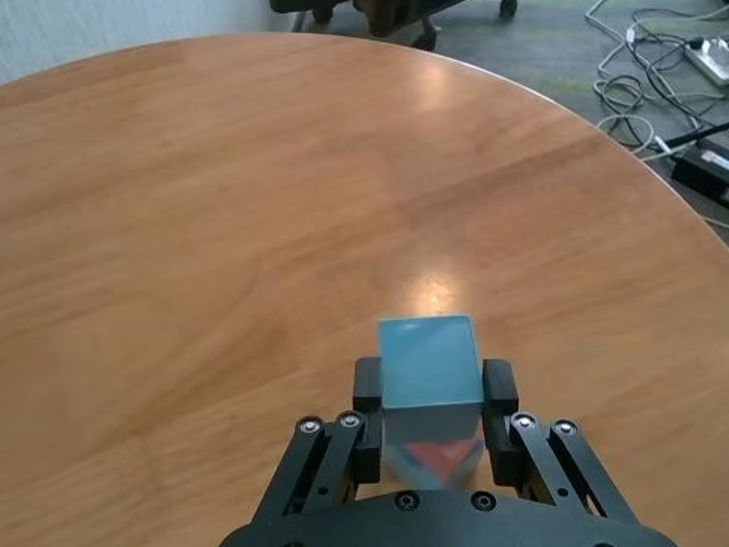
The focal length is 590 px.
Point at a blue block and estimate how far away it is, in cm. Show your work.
Location: (430, 362)
Edges: (427, 317), (435, 441)
Size in pixels = sqrt((435 - 427)**2 + (441 - 317)**2) = 124 px
Actual size ~ 3.9 cm
Depth = focal length * actual size / size in pixels = 590 * 3.9 / 124 = 18.6 cm
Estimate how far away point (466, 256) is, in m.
0.32
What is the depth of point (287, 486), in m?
0.13
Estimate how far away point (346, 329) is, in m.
0.29
